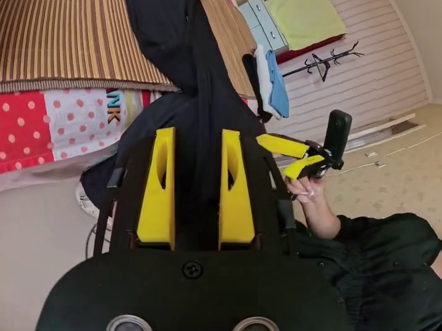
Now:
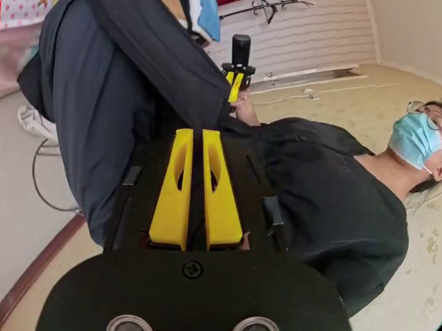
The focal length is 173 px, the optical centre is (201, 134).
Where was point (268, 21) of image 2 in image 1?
[323, 79]
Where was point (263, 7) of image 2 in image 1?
[316, 65]
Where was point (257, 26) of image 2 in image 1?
[311, 85]
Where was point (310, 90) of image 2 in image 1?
[374, 155]
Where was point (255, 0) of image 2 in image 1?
[308, 58]
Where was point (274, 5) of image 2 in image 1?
[326, 61]
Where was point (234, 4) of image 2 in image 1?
[287, 64]
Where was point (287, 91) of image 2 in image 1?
[351, 156]
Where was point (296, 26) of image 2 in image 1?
[350, 80]
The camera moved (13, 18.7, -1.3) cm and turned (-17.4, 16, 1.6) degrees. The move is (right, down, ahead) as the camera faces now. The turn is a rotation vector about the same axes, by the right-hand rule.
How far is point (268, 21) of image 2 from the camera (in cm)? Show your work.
Match in image 1: (323, 79)
Lens distortion: too large to triangulate
Depth by eye ≈ 220.8 cm
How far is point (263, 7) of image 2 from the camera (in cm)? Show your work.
Match in image 1: (316, 65)
Lens distortion: too large to triangulate
Depth by eye ≈ 210.5 cm
